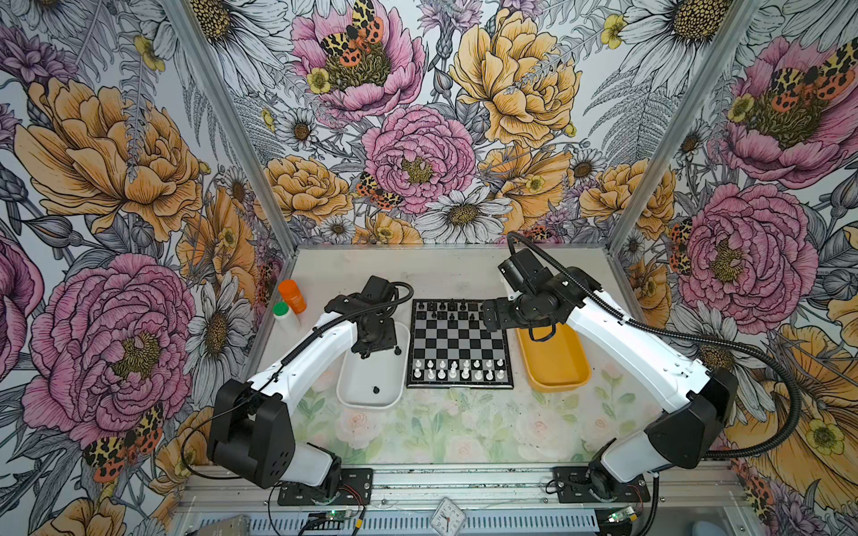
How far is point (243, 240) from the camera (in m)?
0.997
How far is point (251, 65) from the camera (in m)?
0.836
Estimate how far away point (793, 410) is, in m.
0.418
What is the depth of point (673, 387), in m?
0.433
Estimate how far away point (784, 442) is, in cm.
42.6
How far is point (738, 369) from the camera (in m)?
0.763
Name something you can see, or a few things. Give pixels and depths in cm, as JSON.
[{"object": "black white chess board", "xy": [452, 343], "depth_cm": 97.0}, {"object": "orange bottle", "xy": [291, 293], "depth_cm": 100.2}]
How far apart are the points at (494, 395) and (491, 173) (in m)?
0.660
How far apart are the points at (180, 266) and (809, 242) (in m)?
1.255
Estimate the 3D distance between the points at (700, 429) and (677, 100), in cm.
88.0
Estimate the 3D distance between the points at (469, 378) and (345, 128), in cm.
77.3
